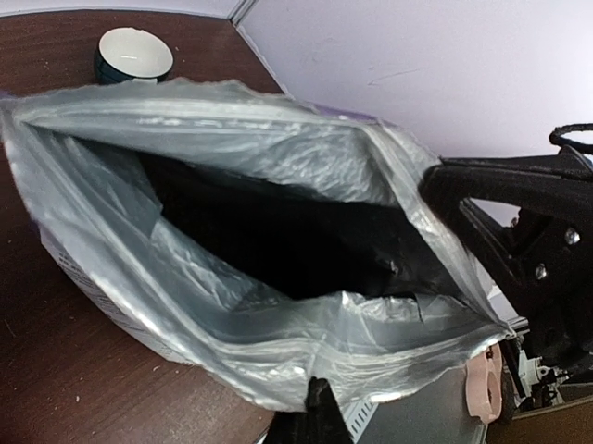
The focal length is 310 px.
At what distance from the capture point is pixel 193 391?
27.9 centimetres

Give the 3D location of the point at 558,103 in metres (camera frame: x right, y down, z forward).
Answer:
(0.474, -0.240, 0.416)

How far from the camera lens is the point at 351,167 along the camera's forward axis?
11.0 centimetres

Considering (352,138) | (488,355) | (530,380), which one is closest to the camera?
(352,138)

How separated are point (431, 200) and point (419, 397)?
538mm

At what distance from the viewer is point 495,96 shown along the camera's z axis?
0.48 meters

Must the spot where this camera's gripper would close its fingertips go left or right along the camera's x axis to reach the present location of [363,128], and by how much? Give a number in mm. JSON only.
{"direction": "right", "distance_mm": 19}

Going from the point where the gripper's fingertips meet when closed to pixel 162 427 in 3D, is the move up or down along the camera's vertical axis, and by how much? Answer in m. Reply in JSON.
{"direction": "down", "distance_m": 0.138}

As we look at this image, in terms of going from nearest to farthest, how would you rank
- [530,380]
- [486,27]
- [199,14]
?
[486,27]
[199,14]
[530,380]

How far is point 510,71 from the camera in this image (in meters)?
0.45

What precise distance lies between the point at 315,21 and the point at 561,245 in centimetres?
70.2

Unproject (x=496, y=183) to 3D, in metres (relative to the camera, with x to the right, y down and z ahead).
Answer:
(0.071, -0.018, 0.099)

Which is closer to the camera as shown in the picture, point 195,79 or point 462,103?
point 195,79

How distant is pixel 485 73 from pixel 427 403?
0.65 m

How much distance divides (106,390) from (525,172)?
0.34m

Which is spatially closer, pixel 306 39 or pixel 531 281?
pixel 531 281

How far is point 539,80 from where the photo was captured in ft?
1.38

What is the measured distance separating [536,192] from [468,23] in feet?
1.87

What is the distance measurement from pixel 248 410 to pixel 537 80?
0.70m

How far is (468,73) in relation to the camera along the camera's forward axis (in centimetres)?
49.0

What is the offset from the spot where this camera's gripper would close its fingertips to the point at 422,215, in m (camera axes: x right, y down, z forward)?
(0.046, -0.059, 0.024)

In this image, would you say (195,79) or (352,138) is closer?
(352,138)

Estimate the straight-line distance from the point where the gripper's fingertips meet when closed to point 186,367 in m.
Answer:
0.25

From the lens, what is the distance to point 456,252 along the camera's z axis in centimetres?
12.3

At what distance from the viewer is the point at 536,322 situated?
109 mm

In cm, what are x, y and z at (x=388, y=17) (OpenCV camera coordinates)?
(17.2, -43.8, 51.9)

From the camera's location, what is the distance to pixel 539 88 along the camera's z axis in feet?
1.40
